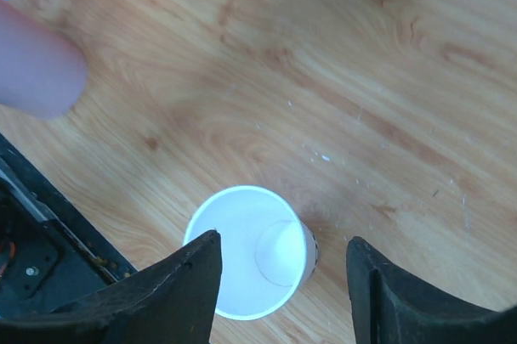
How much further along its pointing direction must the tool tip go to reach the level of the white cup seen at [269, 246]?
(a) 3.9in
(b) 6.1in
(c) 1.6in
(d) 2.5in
(a)
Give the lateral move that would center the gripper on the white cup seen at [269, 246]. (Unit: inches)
0.8in left
